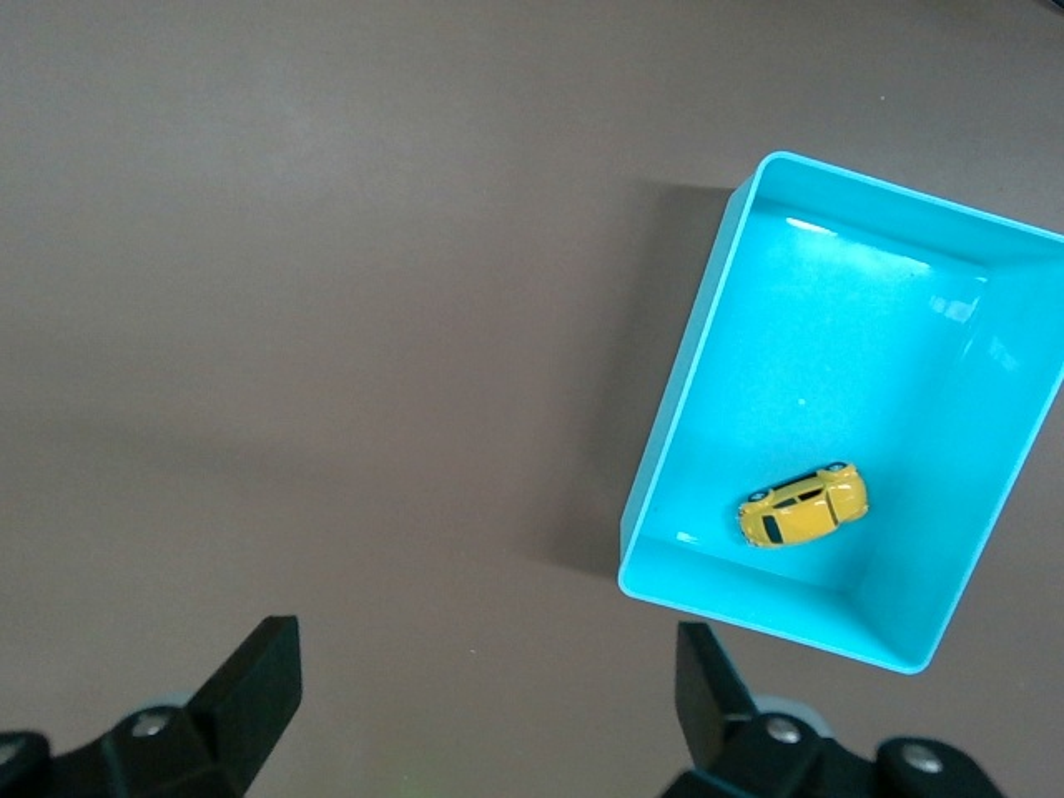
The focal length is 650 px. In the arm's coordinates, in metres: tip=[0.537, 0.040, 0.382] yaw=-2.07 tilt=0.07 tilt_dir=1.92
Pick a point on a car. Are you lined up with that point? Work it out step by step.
Car: at (803, 507)
Spot straight below the gripper: (540, 393)
Offset right in the picture ≈ 0.213 m
Offset up in the picture ≈ -0.090 m
Picture right, in the arm's axes = (cos(yaw), sin(yaw)) = (cos(-2.07), sin(-2.07)) = (-0.479, -0.878)
Picture up, in the arm's axes = (-sin(yaw), cos(yaw)) = (0.878, -0.479)
Move = offset right × picture right + offset up × picture up = 0.213 × (-0.479, -0.878) + (-0.090) × (0.878, -0.479) = (-0.181, -0.144) m
Goal = tip + move = (0.537, 0.040) + (-0.181, -0.144) = (0.356, -0.104) m
Distance to move = √((-0.181)² + (-0.144)²) = 0.231 m
Lined up (within 0.02 m)? 0.231 ≥ 0.02, so no
